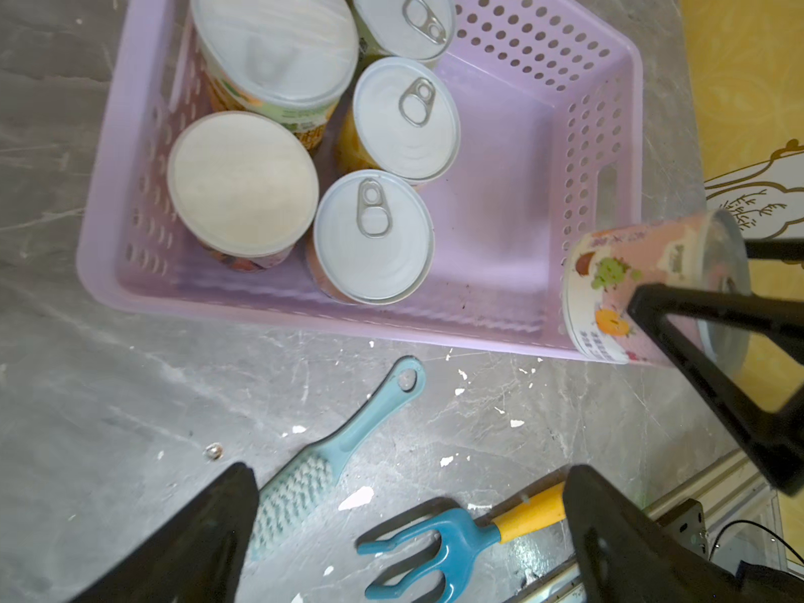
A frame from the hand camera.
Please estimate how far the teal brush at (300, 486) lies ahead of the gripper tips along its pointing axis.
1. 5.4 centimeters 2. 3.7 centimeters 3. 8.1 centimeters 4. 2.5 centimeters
3
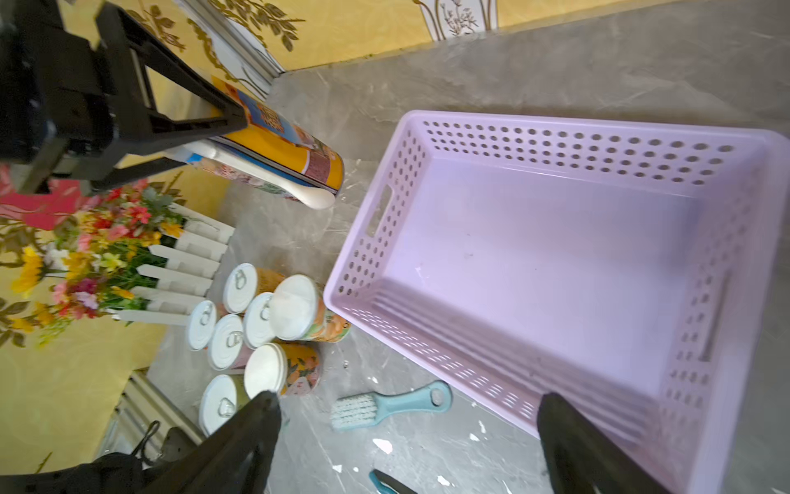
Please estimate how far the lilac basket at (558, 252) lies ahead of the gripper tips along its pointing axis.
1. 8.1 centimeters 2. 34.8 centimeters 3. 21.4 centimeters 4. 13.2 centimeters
3
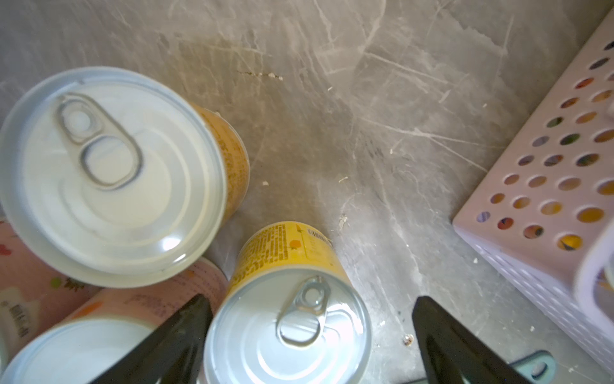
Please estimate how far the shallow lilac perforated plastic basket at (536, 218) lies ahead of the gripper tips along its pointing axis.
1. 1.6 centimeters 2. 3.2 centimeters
2
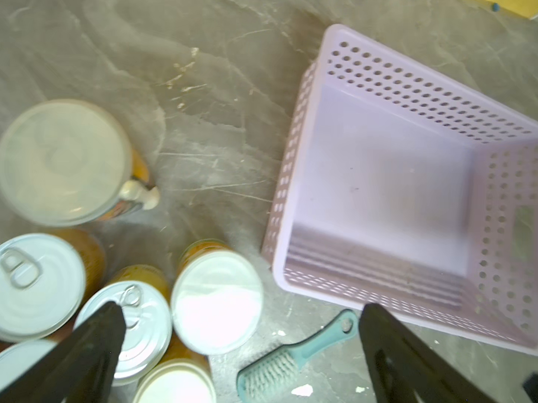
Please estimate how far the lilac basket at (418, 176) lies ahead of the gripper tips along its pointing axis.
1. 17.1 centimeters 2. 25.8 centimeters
2
